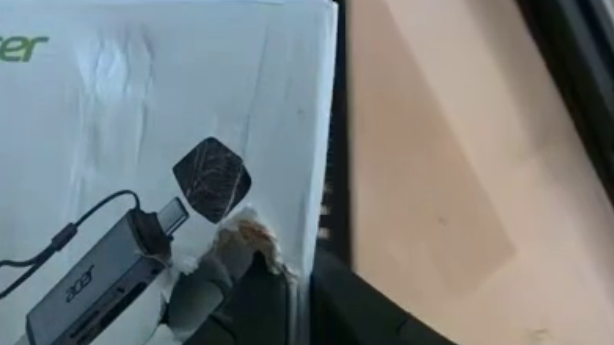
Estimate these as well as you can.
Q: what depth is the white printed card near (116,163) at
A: 10.5 cm
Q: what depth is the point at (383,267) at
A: 21.0 cm
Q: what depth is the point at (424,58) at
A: 21.5 cm
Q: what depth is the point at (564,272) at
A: 24.0 cm
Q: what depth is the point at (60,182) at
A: 10.5 cm
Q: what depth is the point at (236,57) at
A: 10.6 cm
